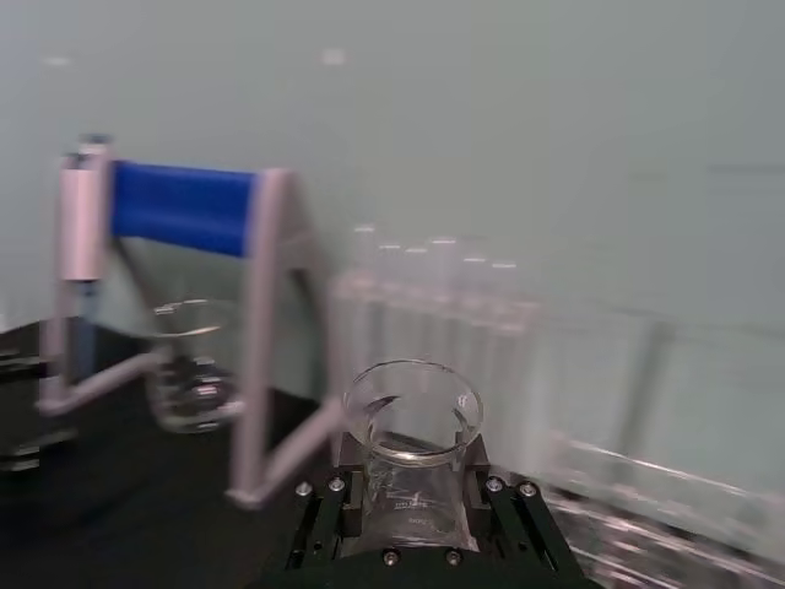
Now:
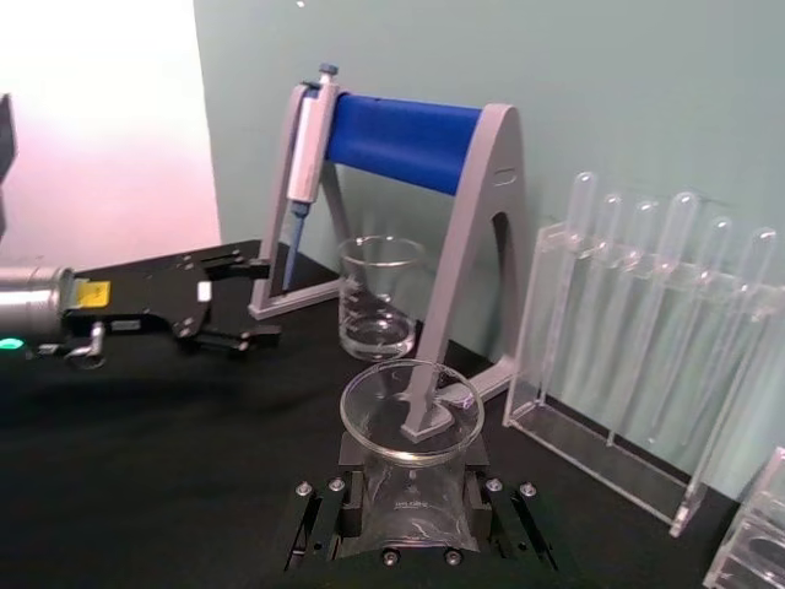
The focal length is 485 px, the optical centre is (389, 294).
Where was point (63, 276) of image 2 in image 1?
out of view
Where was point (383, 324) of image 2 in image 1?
[207, 390]
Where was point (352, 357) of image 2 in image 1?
[176, 434]
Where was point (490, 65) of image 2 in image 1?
[268, 128]
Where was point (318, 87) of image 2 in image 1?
[87, 157]
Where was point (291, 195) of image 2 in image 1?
[71, 276]
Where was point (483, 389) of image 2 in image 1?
[316, 432]
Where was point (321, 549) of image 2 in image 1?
on the gripper
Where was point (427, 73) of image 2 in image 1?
[210, 135]
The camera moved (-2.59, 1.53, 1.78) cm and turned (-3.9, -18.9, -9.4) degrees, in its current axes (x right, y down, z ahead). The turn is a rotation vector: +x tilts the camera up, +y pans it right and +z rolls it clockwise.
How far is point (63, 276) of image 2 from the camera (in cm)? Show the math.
In image 1: out of view, so can't triangulate
Estimated depth ≈ 34.2 cm
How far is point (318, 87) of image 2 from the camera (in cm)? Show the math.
In image 1: (87, 157)
Lens distortion: small
Corrected for the turn = (87, 157) rotated by (3.9, 18.9, 9.4) degrees = (297, 109)
Shift in y = 109 − 87 = 22 px
Pixels from centre = 109 − 294 = -185 px
Depth = (focal length × move down − pixels from centre × move ahead) ÷ shift = (485 × 1.53 − (-185) × 1.78) ÷ 22 = (742.05 − (-329.3)) ÷ 22 = 1071.35 ÷ 22 = 48.7 cm
